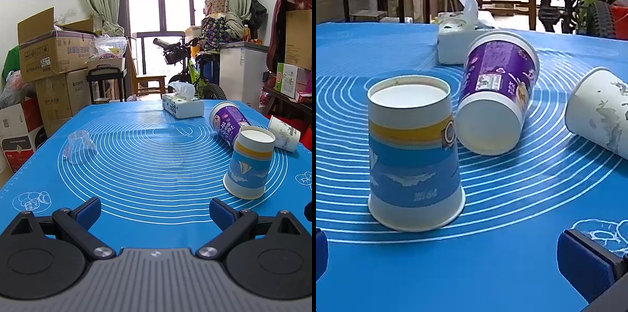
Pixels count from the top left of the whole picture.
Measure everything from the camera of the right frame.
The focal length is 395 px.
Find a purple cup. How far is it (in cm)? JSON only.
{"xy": [500, 92], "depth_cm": 31.1}
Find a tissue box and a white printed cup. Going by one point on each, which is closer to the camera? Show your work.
Tissue box: pixel (458, 31), depth ≈ 51.9 cm
White printed cup: pixel (618, 116), depth ≈ 29.8 cm
Compare the depths: 29.8 < 51.9
Answer: white printed cup
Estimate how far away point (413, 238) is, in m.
0.245
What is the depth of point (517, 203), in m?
0.274
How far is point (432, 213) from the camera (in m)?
0.247
